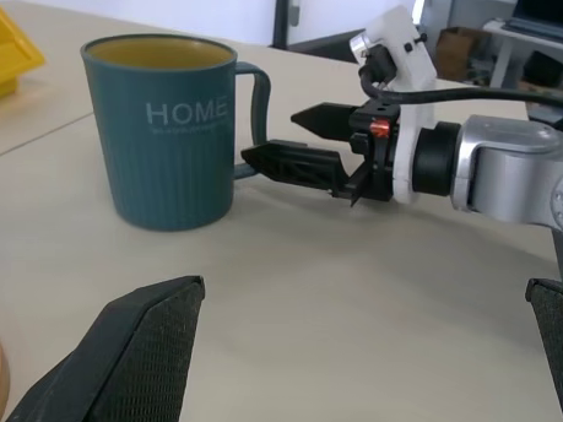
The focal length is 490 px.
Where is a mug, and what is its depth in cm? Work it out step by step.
Position in the image: (169, 124)
Edge pixels: (98, 132), (234, 132)
Apparent span = 234 − 98 = 136 px
Physical span ≈ 7.6 cm
Depth = focal length × physical span / apparent span = 490 × 7.6 / 136 = 27.4 cm
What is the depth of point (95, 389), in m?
0.061
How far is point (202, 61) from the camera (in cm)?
28.7
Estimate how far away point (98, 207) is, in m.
0.319
